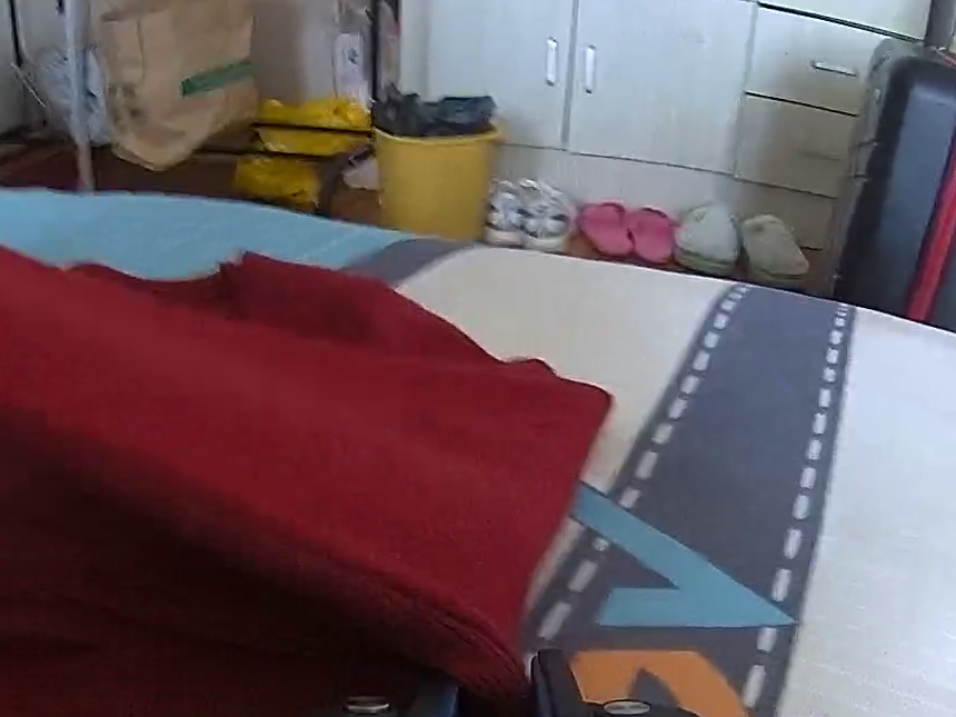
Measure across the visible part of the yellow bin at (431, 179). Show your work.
True size: about 19.2 cm
Edges: (382, 186), (490, 185)
Size in pixels = sqrt((490 - 382)^2 + (186 - 185)^2) = 108 px
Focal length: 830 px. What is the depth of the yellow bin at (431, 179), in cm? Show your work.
Depth = focal length * true size / size in pixels = 830 * 19.2 / 108 = 147.6 cm
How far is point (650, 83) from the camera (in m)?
1.52
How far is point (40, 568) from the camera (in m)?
0.17
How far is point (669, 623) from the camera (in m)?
0.20
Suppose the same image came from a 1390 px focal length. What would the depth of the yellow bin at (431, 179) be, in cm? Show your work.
Depth = focal length * true size / size in pixels = 1390 * 19.2 / 108 = 247.1 cm
